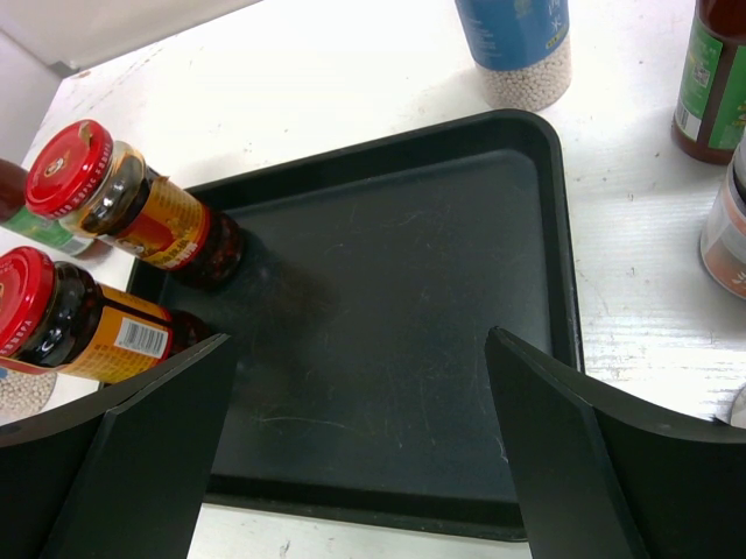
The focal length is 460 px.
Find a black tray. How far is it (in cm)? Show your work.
Position in the image: (400, 245)
Opposite edges: (338, 151), (379, 524)
Apparent size = sqrt((379 - 338)^2 + (524 - 151)^2) = 375 px
Real size: about 24.2 cm
Depth = focal length * real size / apparent size = 460 * 24.2 / 375 = 29.7 cm
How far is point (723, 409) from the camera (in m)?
0.203
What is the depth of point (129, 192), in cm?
27.4
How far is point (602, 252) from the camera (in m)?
0.252
